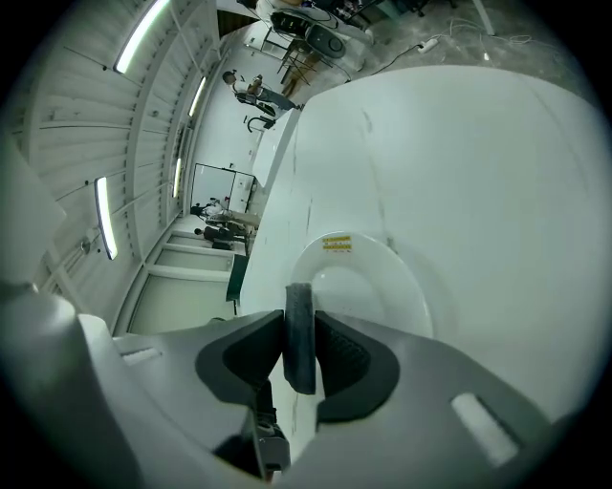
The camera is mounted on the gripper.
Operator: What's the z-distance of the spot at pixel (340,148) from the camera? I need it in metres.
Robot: That's 0.154 metres.
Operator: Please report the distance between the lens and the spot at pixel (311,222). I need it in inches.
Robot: It's 7.5 inches away.
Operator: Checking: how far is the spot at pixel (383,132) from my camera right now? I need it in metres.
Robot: It's about 0.103 metres away.
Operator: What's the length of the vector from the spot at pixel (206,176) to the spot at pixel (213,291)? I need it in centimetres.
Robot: About 294.8 centimetres.
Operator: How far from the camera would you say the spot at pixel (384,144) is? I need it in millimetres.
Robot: 102 millimetres.
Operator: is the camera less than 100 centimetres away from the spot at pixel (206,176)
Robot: no
